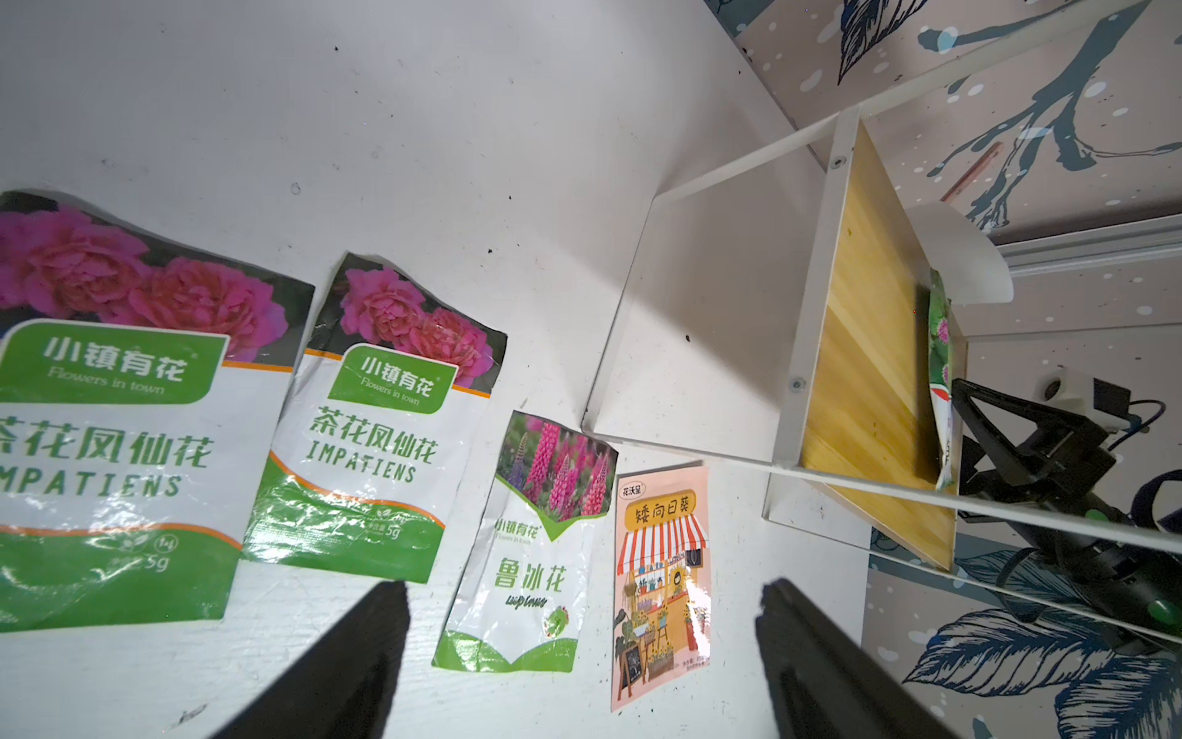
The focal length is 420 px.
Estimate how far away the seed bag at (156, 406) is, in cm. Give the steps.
Physical size ≈ 15.1 cm
Edge pixels: (156, 238), (156, 621)
Size in the image = 621 − 238 = 383 px
Distance = focal length × physical size / size in the image = 420 × 15.1 / 383 = 16.6 cm
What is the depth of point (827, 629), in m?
0.078
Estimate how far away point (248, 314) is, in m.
0.194
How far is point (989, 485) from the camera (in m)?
0.337
